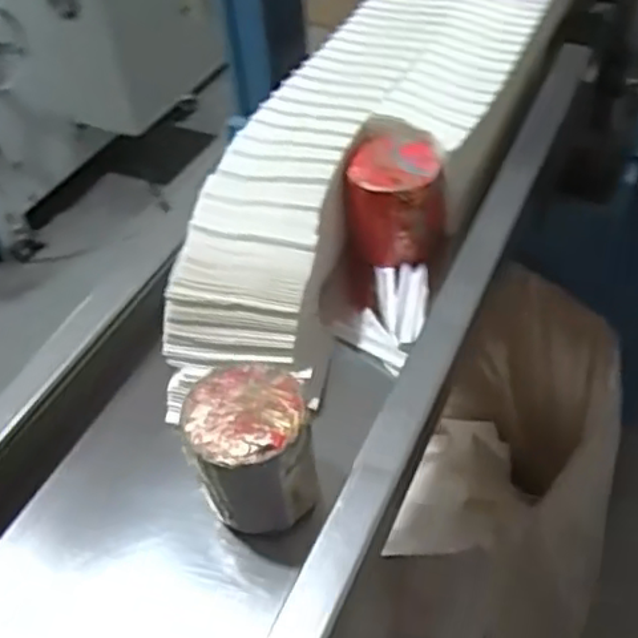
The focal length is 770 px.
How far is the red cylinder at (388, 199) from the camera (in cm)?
72.4
